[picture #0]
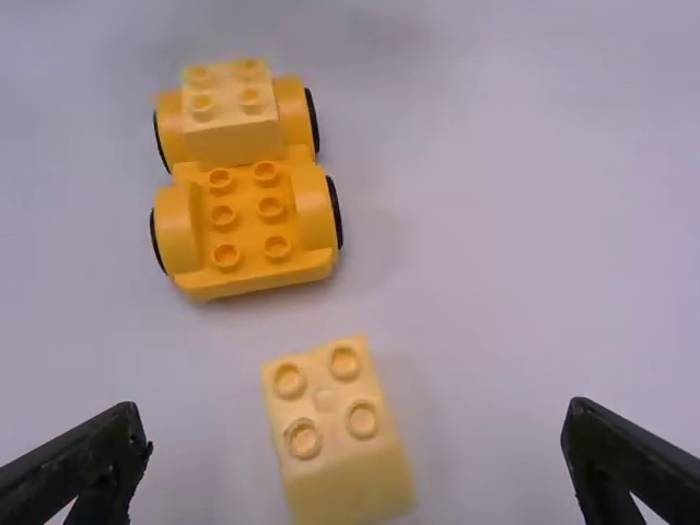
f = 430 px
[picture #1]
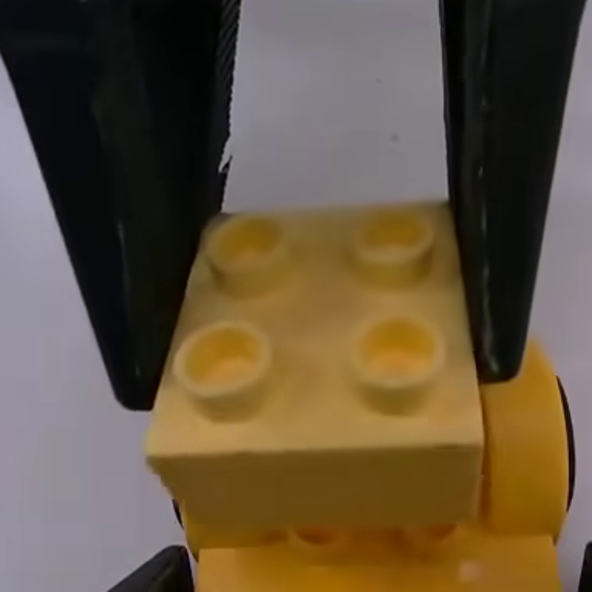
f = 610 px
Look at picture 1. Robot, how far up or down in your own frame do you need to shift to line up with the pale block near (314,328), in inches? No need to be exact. up: 2 inches
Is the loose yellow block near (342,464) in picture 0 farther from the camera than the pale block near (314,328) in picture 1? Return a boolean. true
